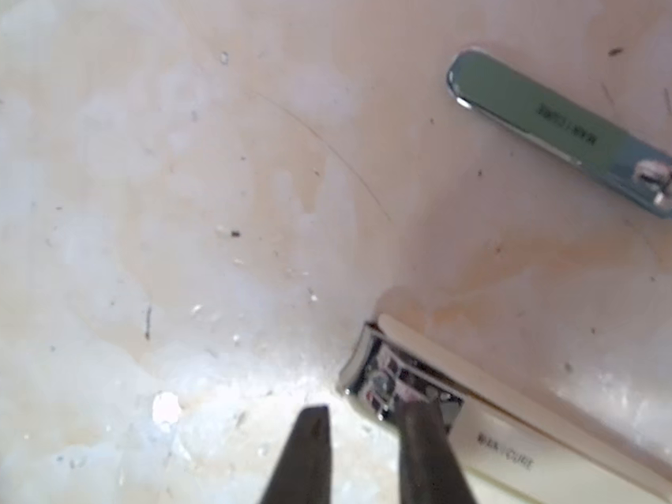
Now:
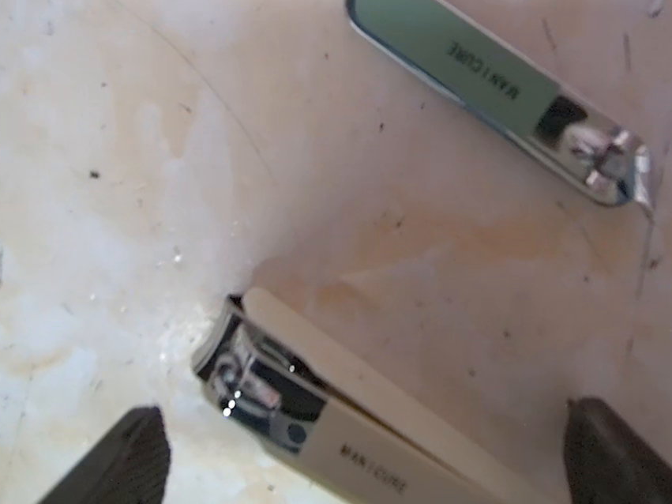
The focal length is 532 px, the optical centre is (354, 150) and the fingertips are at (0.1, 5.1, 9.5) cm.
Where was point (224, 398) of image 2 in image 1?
[380, 404]
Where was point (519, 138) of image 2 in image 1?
[599, 173]
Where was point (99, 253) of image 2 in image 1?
[241, 301]
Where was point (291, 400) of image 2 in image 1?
[428, 403]
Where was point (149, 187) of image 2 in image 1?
[284, 240]
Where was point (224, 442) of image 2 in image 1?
[358, 452]
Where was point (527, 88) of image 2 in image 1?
[602, 135]
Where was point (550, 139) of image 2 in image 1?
[625, 172]
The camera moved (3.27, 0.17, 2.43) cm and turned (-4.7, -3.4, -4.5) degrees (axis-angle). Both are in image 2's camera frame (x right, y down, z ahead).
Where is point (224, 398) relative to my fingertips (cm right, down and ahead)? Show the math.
In image 1: (380, 404)
Lens distortion: small
Corrected for the turn = (380, 404) rotated by (4.7, 3.4, 4.5) degrees = (393, 356)
Parallax in x = 393 - 224 = 169 px
Pixels from centre = 393 - 354 = 39 px
Depth = (focal length · move right - pixels from centre · move ahead) / parallax = (532 · 3.27 - 39 · 2.43) / 169 = (1739.64 - 94.77) / 169 = 1644.87 / 169 = 9.7 cm
Right of the camera ≈ -2.4 cm
Down from the camera ≈ 4.2 cm
Offset = (right, down, depth) - fingertips = (-2.4, 4.2, 9.7) - (0.1, 5.1, 9.5) = (-2.5, -0.9, 0.2) cm
Between the fingers? maybe
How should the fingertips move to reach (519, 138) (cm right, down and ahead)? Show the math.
In image 1: (599, 173)
Lens distortion: small
Corrected for the turn = (599, 173) rotated by (4.7, 3.4, 4.5) degrees = (637, 150)
Parallax in x = 637 - 519 = 118 px
Pixels from centre = 637 - 354 = 283 px
Depth = (focal length · move right - pixels from centre · move ahead) / parallax = (532 · 3.27 - 283 · 2.43) / 118 = (1739.64 - 687.69) / 118 = 1051.95 / 118 = 8.9 cm
Right of the camera = (x - centre x) · depth / focal length = (519 - 354) · 8.9 / 532 = 2.8 cm
Down from the camera = (y - centre y) · depth / focal length = (138 - 150) · 8.9 / 532 = -0.2 cm
Offset = (right, down, depth) - fingertips = (2.8, -0.2, 8.9) - (0.1, 5.1, 9.5) = (2.7, -5.3, -0.6) cm
Between the fingers? no
